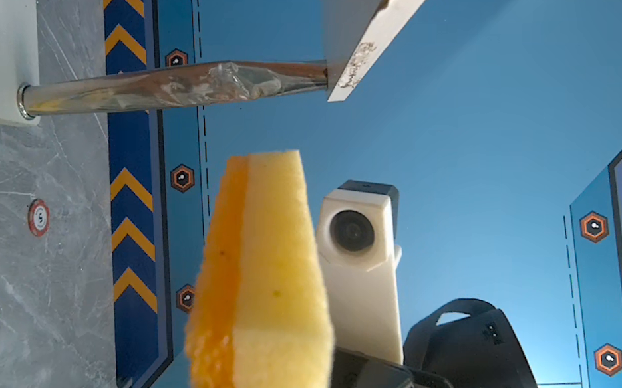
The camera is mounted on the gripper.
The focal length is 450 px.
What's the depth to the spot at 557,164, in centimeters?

79.7

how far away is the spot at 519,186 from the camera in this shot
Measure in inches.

31.3

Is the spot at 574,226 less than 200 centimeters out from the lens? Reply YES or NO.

YES

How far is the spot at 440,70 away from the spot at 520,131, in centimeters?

16.1

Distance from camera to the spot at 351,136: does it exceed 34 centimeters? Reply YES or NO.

YES

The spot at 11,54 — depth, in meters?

0.344

